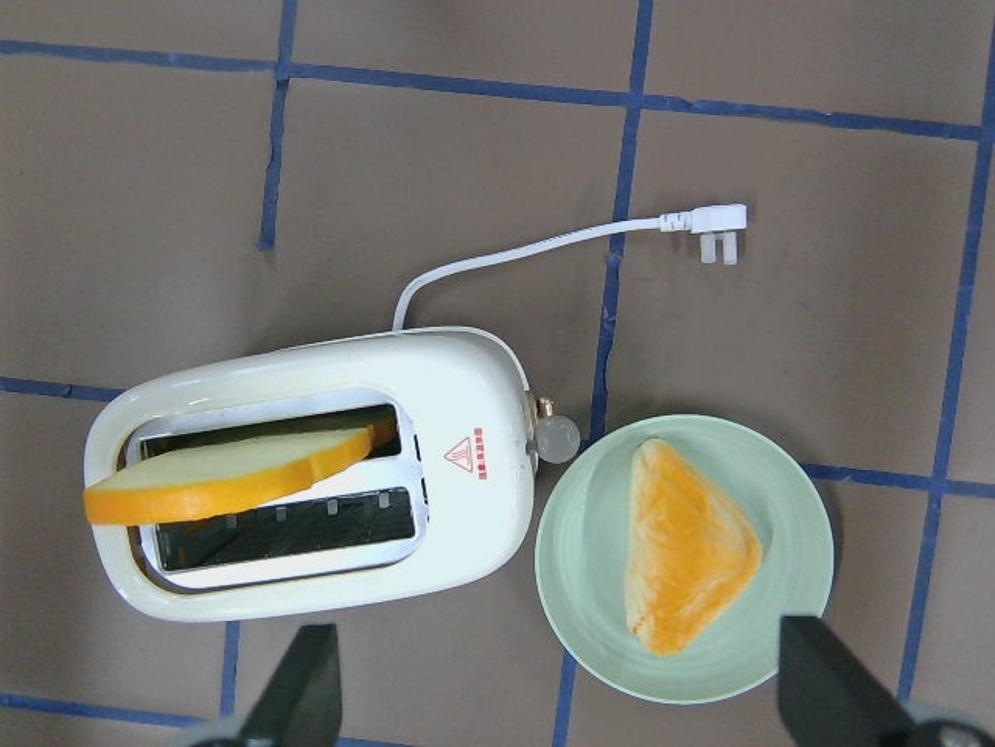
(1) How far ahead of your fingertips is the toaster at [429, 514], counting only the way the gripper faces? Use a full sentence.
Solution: Only counting the approach direction, the toaster at [429, 514] is forward of the fingertip plane by 7.4 in.
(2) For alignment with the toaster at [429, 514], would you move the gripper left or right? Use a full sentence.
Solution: Compared with the jaws, the toaster at [429, 514] is off to the left.
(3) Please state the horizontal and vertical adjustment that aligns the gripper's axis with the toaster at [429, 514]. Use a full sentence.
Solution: The in-plane displacement from the gripper axis to the toaster at [429, 514] amounts to 1.8 in to the left and 1.2 in down.
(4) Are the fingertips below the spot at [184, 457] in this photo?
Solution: Yes.
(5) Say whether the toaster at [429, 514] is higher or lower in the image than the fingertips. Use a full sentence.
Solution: In the image, the toaster at [429, 514] appears higher than the fingertips.
